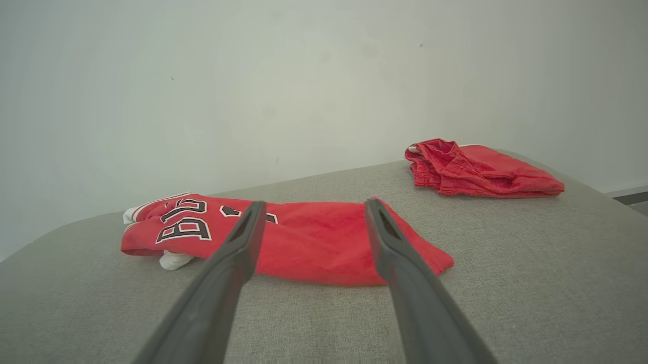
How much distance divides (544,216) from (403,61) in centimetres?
43.8

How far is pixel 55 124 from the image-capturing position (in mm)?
606

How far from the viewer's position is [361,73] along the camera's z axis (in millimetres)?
564

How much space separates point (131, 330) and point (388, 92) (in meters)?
0.618

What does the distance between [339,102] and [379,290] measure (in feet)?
1.582

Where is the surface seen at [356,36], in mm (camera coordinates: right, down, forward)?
(67, -358, 532)

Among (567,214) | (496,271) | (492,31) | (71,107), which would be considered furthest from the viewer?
(71,107)

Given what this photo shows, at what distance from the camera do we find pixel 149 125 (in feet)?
2.005

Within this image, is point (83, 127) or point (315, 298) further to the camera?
point (83, 127)

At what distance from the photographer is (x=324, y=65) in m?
0.557

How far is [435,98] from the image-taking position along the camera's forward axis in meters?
0.585

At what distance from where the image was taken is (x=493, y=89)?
1.880ft

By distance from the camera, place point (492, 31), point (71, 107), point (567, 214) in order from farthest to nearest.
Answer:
point (71, 107), point (492, 31), point (567, 214)

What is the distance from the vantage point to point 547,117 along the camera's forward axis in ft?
1.962

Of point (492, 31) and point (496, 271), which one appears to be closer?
point (496, 271)

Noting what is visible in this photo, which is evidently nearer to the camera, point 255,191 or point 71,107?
point 255,191

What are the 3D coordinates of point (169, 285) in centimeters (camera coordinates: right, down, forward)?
(-17.8, 9.7, 27.8)

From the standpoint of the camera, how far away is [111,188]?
0.682m

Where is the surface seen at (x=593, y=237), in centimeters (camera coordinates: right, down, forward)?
(27.2, 3.7, 24.0)

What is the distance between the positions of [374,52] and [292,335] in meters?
0.575

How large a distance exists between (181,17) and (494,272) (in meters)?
0.719

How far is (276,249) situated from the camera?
0.834ft

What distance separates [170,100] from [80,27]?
0.798ft
